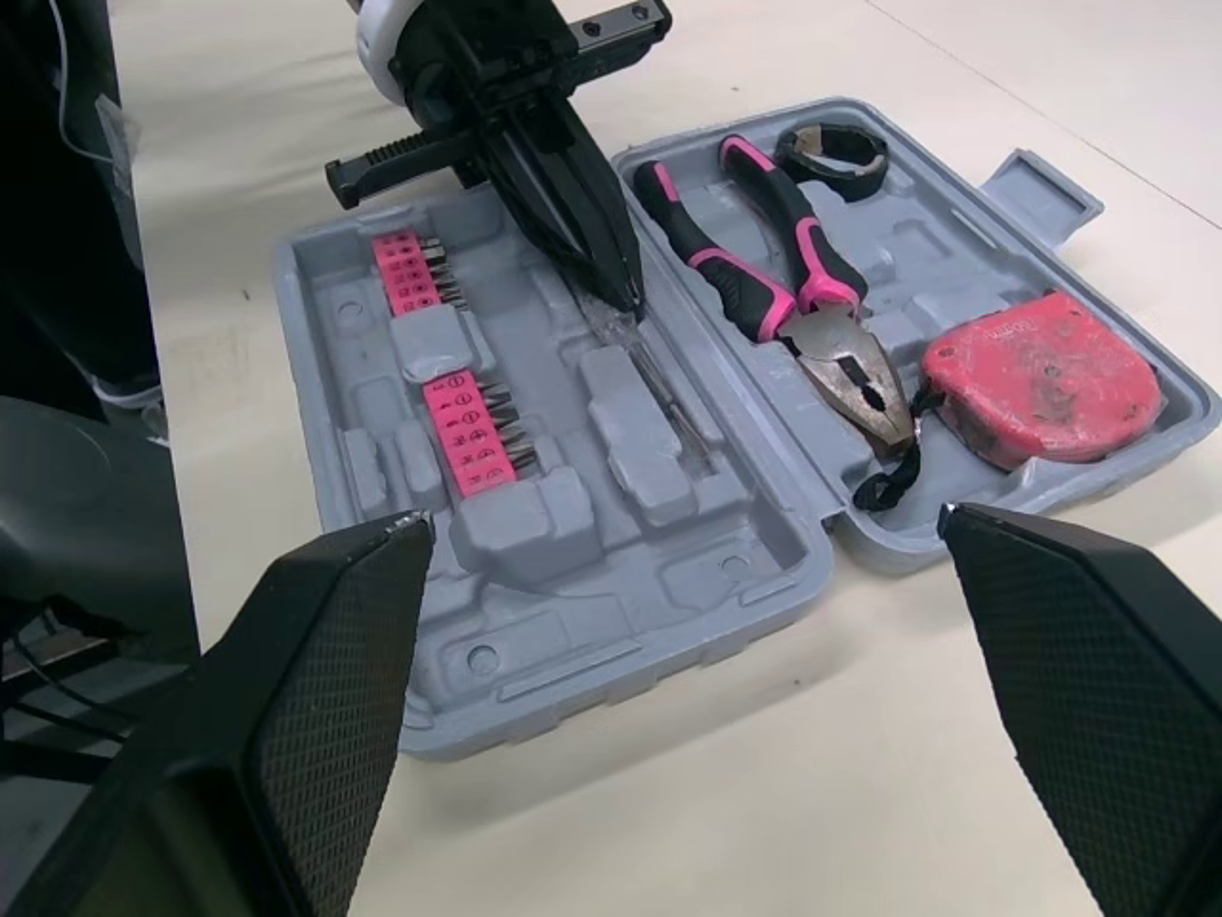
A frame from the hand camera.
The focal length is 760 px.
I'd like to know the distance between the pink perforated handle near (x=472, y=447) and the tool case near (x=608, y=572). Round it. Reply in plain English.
The distance from the pink perforated handle near (x=472, y=447) to the tool case near (x=608, y=572) is 6 centimeters.
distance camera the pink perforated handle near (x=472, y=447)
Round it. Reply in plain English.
From the viewpoint of this photo, the pink perforated handle near (x=472, y=447) is 22 centimeters away.
